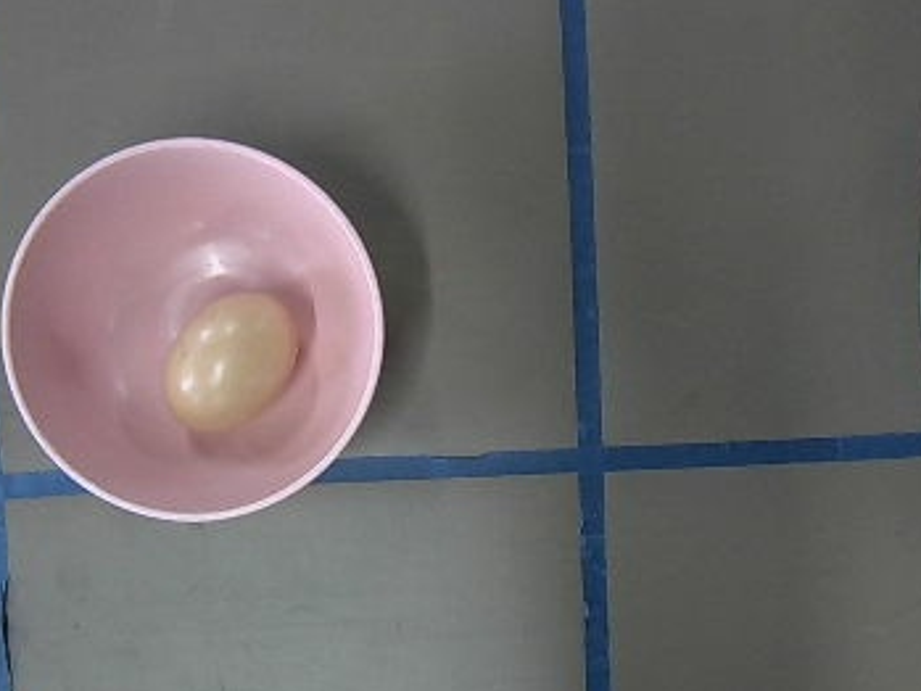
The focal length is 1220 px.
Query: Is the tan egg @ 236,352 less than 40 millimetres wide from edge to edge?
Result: No
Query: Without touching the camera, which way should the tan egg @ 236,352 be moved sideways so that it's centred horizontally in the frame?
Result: right
